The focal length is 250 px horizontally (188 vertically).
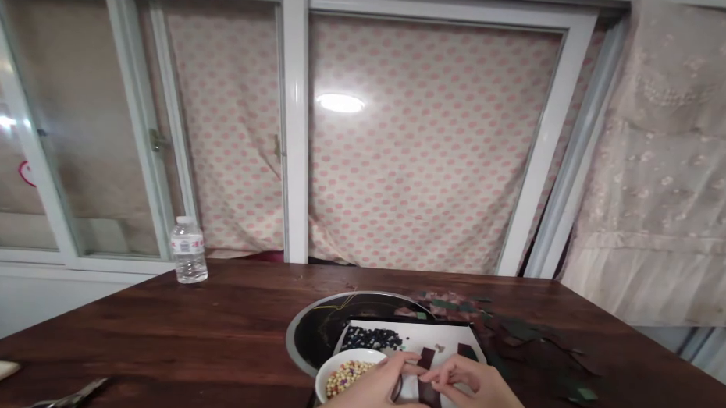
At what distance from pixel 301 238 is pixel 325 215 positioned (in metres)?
0.133

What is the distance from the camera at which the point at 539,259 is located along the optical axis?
0.774 metres

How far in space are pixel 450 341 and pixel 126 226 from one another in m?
1.204

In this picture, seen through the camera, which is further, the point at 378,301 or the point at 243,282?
the point at 243,282

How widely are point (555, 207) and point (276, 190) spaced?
0.919 metres

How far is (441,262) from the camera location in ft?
2.844

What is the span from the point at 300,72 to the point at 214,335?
839 mm

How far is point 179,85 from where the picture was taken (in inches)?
34.00

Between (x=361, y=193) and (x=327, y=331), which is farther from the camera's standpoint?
(x=361, y=193)

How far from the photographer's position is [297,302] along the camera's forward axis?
0.556 metres

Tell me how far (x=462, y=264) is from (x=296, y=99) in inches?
34.59

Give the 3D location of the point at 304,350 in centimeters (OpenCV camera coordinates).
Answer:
(-10.2, 33.3, 39.4)

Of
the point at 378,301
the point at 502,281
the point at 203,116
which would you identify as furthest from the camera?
the point at 203,116

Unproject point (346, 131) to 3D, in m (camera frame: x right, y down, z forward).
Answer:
(-0.045, -0.289, 0.824)

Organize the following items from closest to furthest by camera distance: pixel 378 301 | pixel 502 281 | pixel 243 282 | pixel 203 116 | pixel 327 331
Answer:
pixel 327 331 < pixel 378 301 < pixel 243 282 < pixel 502 281 < pixel 203 116

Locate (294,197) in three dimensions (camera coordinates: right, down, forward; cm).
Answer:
(-20.8, -1.9, 80.6)

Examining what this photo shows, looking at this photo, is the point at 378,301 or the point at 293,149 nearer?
the point at 378,301

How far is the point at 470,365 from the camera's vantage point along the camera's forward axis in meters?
0.242

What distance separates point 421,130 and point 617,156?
559 mm

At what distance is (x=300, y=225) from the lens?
827mm

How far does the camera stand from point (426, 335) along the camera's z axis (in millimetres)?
412

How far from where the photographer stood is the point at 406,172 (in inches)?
32.07

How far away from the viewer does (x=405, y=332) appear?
424 millimetres
